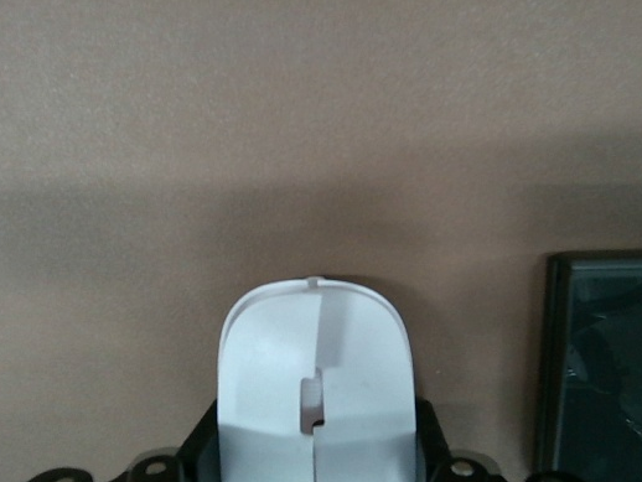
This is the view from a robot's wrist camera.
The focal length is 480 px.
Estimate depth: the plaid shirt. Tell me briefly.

I don't see any plaid shirt in this image.

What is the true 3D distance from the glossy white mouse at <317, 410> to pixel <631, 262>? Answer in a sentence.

As the crow flies, the glossy white mouse at <317, 410> to pixel <631, 262> is 93 mm.

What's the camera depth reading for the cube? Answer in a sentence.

This image doesn't seem to have a cube in it.

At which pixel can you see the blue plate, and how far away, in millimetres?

This photo doesn't show any blue plate.

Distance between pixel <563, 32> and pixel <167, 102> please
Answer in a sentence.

The real-world distance between pixel <563, 32> and pixel <167, 102> is approximately 109 mm.

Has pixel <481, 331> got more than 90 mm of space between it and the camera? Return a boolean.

True

